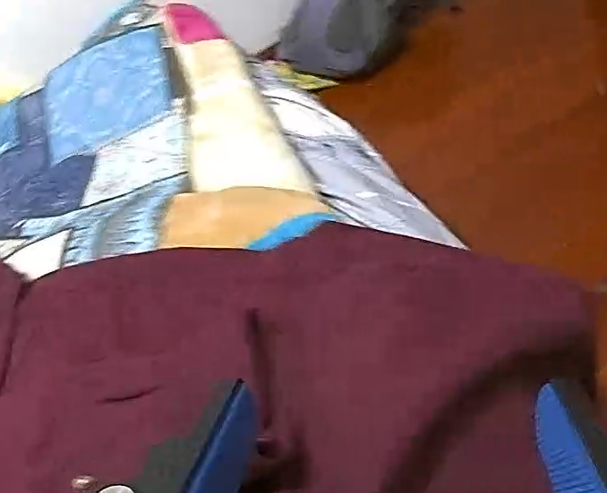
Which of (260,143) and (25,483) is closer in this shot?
(25,483)

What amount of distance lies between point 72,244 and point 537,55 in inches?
47.53

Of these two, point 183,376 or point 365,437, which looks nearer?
point 365,437

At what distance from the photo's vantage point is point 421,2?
4.857 feet

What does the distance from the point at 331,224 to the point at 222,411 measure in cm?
23.8

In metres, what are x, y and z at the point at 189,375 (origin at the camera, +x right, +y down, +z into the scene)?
(-0.057, 0.062, 0.259)

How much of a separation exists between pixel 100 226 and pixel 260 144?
0.242m

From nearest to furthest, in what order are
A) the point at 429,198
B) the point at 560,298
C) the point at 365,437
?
the point at 365,437, the point at 560,298, the point at 429,198

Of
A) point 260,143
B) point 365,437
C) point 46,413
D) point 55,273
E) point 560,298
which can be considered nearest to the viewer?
point 365,437

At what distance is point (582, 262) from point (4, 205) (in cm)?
89.3

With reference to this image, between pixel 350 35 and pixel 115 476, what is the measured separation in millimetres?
1324

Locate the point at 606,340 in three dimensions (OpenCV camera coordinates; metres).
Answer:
(0.456, 0.144, 0.734)

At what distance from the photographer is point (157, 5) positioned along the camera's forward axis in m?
0.799

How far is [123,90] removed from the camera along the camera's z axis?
0.728 metres

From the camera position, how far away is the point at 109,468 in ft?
0.779

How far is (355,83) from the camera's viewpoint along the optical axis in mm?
1442

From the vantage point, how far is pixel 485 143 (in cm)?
110.3

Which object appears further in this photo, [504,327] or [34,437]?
[34,437]

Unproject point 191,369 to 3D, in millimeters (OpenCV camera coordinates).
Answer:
(-56, 59, 262)

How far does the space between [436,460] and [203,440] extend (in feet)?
0.463

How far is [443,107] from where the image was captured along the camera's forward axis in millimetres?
1235

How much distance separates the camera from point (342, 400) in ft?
0.766

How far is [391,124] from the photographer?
1.272 meters
